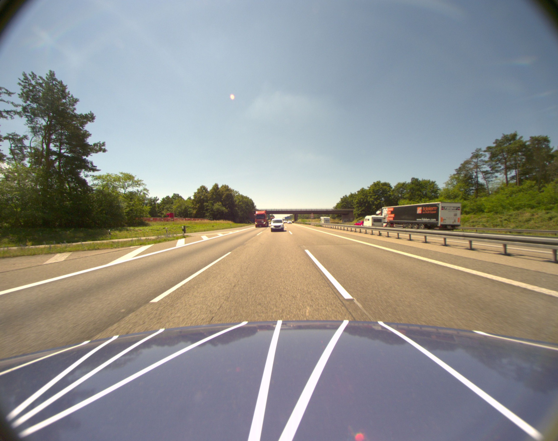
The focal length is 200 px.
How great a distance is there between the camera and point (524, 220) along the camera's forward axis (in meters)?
27.4

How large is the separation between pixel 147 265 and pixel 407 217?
34.3 m

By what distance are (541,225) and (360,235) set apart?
88.9ft

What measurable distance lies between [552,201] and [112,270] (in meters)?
53.6

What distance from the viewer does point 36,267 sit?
7.64 meters

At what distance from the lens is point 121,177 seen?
94.2ft

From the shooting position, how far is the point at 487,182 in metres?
46.4

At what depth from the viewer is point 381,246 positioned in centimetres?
1078

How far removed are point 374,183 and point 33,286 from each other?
86.7 metres

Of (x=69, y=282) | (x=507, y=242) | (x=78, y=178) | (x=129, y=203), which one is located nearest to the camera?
(x=69, y=282)

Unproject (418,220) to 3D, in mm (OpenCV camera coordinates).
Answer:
(19820, -290, 28099)

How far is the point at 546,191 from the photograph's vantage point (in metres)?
30.6

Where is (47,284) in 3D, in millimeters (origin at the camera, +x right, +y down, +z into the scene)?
(-6581, 1744, 5540)

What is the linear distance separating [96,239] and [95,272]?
18216mm

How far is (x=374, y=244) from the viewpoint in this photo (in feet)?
37.9

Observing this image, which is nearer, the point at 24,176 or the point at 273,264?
the point at 273,264

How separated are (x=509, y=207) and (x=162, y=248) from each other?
49822 mm

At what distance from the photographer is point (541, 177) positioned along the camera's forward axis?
46931mm

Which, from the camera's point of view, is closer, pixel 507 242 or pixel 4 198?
pixel 507 242

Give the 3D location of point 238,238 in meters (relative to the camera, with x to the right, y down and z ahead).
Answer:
(-3.79, 1.48, 17.99)

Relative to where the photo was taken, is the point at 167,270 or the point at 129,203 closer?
the point at 167,270

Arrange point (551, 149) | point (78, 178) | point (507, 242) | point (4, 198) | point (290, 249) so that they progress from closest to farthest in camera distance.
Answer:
point (507, 242) < point (290, 249) < point (4, 198) < point (78, 178) < point (551, 149)

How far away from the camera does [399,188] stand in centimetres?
7790
